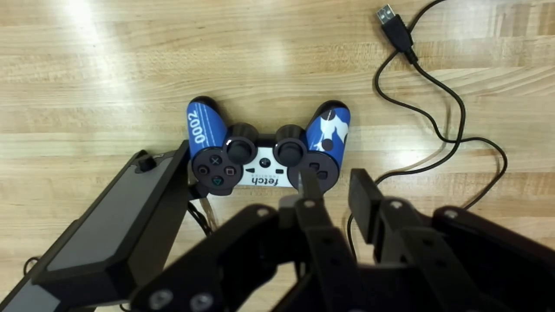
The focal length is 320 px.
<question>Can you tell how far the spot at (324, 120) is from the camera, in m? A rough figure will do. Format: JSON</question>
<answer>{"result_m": 0.28}</answer>
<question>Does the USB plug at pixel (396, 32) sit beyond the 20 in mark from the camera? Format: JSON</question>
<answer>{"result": false}</answer>
